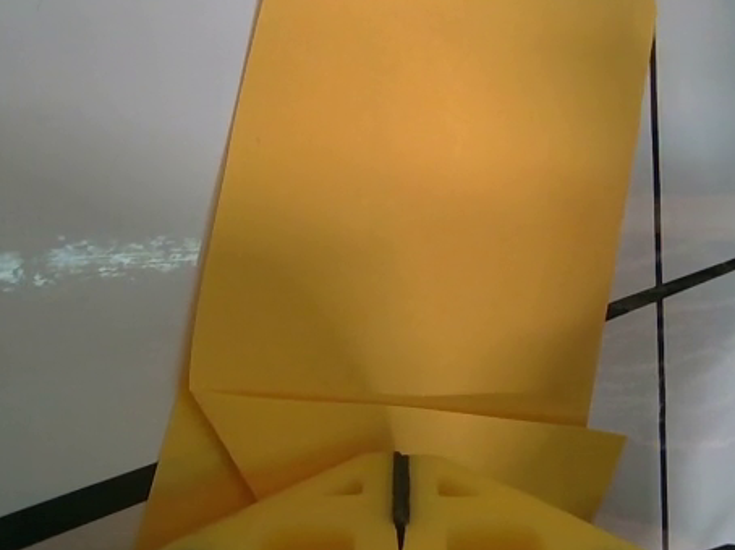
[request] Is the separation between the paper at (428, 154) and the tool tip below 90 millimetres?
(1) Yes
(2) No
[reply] (1) Yes
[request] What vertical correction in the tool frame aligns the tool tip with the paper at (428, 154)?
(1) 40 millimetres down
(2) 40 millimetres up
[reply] (2) 40 millimetres up
